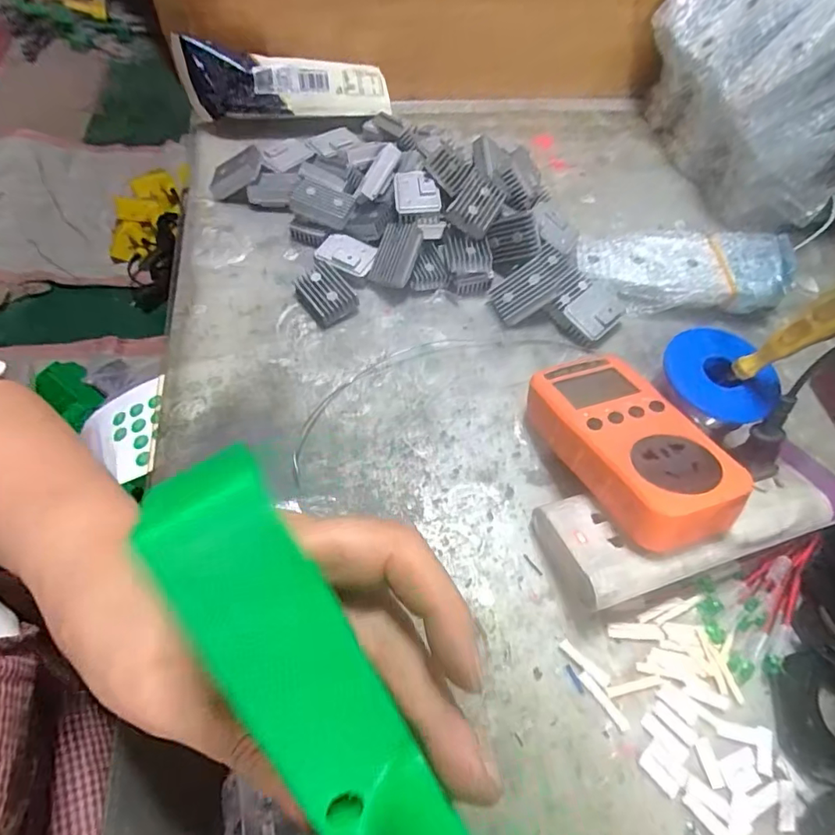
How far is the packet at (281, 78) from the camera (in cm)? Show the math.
Opposite edges: (178, 74), (391, 109)
True size ~ 19.5 cm
Apparent size = sqrt((391 - 178)**2 + (109 - 74)**2) = 216 px
Focal length ~ 510 px
Distance = focal length * true size / apparent size = 510 * 19.5 / 216 = 46.0 cm
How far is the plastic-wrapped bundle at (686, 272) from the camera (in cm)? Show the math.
Opposite edges: (577, 264), (796, 268)
True size ~ 17.3 cm
Apparent size = sqrt((796 - 577)**2 + (268 - 264)**2) = 219 px
Distance = focal length * true size / apparent size = 510 * 17.3 / 219 = 40.3 cm
